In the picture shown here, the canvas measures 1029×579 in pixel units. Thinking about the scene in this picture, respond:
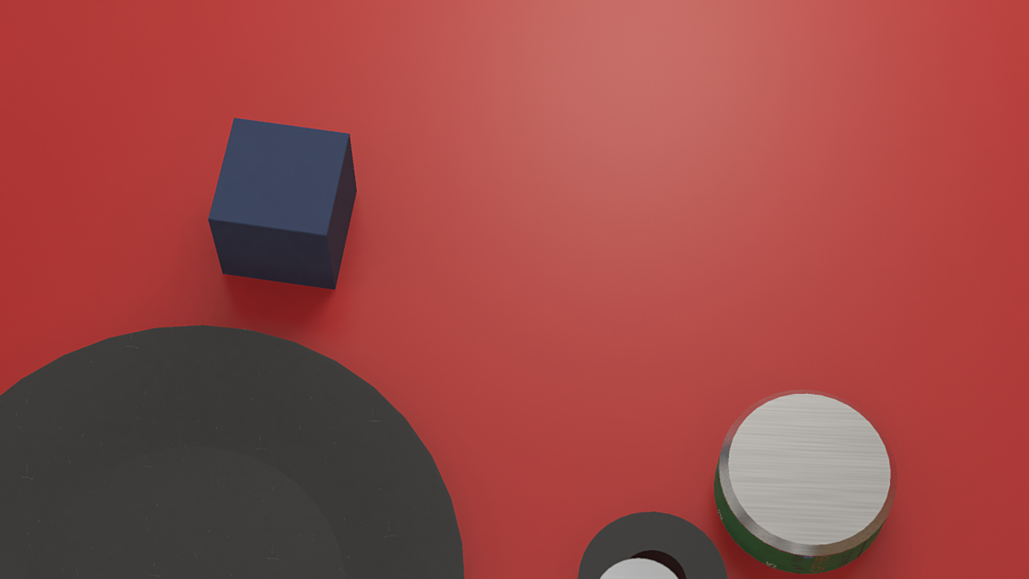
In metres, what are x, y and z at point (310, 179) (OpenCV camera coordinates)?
(-0.101, -0.054, 0.980)

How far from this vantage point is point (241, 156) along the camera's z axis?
3.233 ft

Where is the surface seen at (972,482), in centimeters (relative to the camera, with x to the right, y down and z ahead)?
(22.6, 9.5, 97.4)

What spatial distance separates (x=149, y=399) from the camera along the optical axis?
0.977 m

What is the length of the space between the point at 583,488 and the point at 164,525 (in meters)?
0.204

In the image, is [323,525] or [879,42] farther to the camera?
[879,42]

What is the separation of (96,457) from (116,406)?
0.026 metres

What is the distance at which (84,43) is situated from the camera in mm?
1085

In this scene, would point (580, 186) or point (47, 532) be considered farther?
point (580, 186)

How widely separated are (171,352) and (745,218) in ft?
1.002

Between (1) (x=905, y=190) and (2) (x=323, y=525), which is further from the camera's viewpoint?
(1) (x=905, y=190)

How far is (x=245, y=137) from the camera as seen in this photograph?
0.990m

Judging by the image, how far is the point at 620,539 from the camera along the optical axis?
0.939 metres

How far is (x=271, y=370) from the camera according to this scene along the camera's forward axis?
38.48 inches

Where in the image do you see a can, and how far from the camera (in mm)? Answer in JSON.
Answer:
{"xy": [805, 482], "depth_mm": 936}

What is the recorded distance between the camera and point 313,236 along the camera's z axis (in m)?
0.968

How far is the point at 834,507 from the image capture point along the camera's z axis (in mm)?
930

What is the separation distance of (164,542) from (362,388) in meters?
0.121
